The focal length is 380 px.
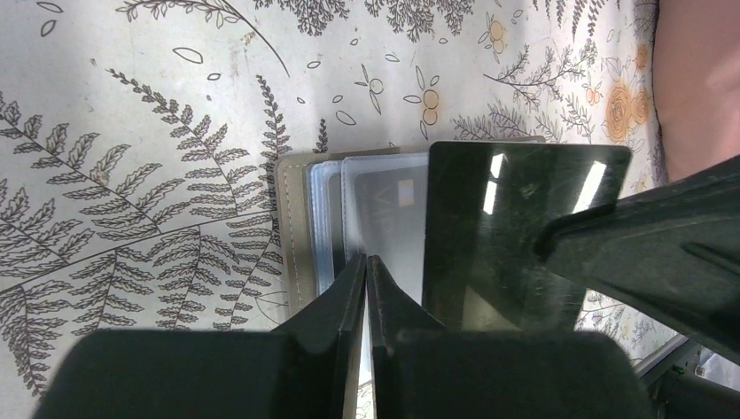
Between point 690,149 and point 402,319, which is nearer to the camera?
point 402,319

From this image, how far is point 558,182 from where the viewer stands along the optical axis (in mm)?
106

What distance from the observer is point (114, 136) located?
111mm

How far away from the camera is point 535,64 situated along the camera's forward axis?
0.728ft

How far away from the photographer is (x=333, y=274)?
153 mm

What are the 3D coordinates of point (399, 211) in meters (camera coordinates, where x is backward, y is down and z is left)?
(-0.166, 0.001, -0.013)

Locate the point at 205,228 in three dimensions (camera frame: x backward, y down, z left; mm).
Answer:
(-128, 7, 55)

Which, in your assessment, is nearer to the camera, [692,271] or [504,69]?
[692,271]

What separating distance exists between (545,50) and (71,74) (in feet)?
0.756

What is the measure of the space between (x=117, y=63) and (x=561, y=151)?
0.418 feet

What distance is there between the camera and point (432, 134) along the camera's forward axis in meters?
0.182

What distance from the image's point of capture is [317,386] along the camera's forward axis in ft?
0.155

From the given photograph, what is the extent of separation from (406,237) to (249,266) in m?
0.069

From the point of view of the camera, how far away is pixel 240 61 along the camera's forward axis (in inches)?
5.07

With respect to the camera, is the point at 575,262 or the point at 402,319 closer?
the point at 402,319

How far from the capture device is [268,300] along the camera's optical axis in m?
0.143

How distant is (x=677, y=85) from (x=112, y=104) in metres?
0.373
